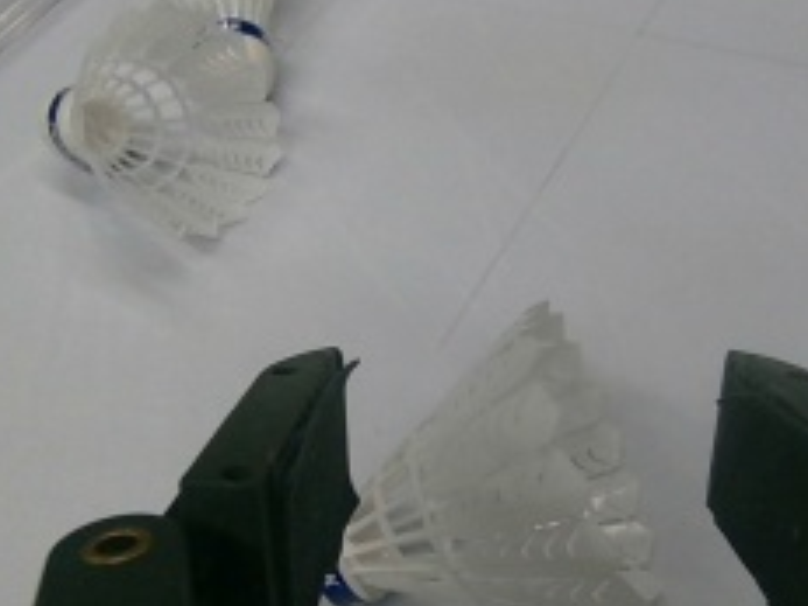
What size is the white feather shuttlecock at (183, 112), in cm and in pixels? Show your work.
Actual span: about 6.7 cm
Edge pixels: (120, 199), (240, 35)
Span in the image = sqrt((240 - 120)^2 + (199 - 35)^2) = 203 px
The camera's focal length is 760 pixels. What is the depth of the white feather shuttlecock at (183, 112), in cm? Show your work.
Depth = focal length * actual span / span in the image = 760 * 6.7 / 203 = 25.1 cm
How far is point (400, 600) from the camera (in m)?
0.17
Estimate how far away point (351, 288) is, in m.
0.22
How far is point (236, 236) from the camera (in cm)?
23.6
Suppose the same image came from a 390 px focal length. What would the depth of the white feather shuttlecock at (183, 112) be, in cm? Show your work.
Depth = focal length * actual span / span in the image = 390 * 6.7 / 203 = 12.9 cm
